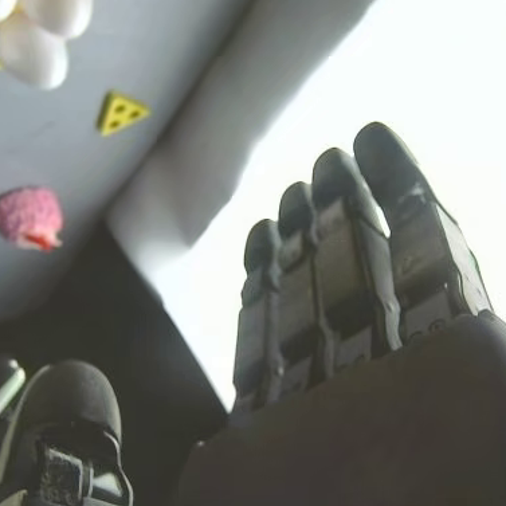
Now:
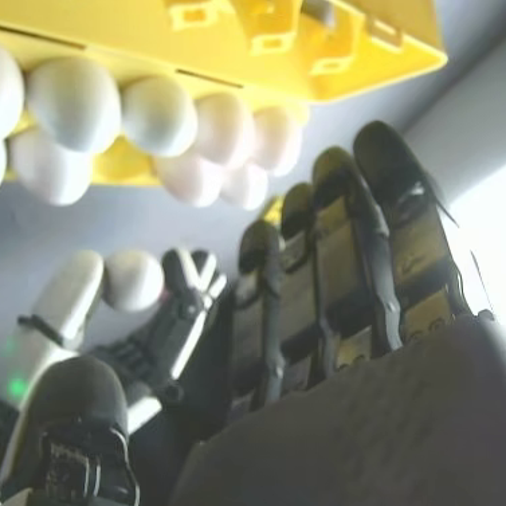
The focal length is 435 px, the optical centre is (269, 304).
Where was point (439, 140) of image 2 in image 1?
[282, 17]
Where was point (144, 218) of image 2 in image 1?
out of view
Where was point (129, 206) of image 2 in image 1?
out of view
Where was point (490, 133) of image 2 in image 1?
[329, 4]
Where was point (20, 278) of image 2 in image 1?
out of view
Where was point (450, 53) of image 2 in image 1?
out of view
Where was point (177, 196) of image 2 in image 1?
out of view
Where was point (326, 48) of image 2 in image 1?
out of view
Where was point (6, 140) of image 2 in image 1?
out of view
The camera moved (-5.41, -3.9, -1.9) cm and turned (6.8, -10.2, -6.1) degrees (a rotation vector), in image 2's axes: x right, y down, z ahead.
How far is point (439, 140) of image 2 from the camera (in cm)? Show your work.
Match in image 1: (282, 17)
Lens distortion: small
Corrected for the turn = (282, 17) rotated by (-6.8, 10.2, 6.1) degrees = (384, 86)
Shift in x = 384 - 439 = -55 px
Pixels from centre = 384 - 269 = 115 px
Depth = (focal length · move right - pixels from centre · move ahead) / shift = (435 · (-5.41) - 115 · (-1.9)) / (-55) = (-2353.35 - (-218.5)) / (-55) = -2134.85 / (-55) = 38.8 cm
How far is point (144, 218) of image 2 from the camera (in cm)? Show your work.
Match in image 1: out of view, so can't triangulate
Depth ≈ 37.0 cm
